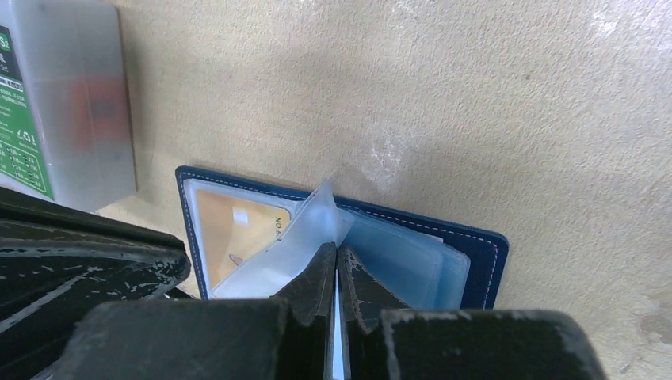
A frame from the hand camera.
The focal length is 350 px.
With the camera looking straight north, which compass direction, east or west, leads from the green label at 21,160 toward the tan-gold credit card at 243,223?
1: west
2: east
2
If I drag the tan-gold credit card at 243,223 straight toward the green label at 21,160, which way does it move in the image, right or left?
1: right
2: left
2
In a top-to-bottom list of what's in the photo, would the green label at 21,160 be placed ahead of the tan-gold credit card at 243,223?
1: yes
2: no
1
